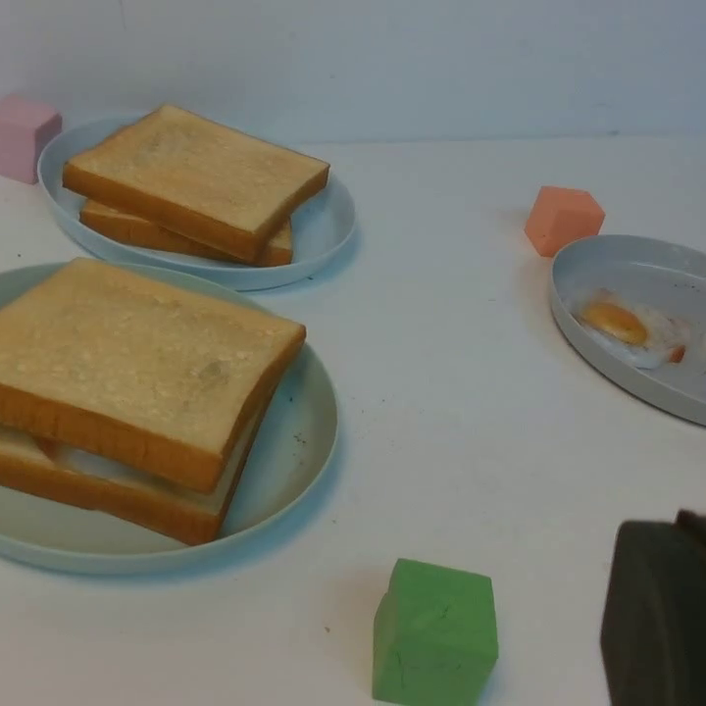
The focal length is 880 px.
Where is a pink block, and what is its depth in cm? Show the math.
Location: (21, 124)
Endpoints: (4, 176), (27, 99)
Apparent size = sqrt((27 - 4)**2 + (176 - 99)**2) = 80 px
Actual size ~ 4.7 cm
Depth = focal length * actual size / apparent size = 880 * 4.7 / 80 = 51.7 cm
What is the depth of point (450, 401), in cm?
46.5
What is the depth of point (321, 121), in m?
0.644
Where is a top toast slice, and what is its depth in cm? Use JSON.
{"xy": [125, 366], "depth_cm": 34.3}
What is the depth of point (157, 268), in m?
0.446
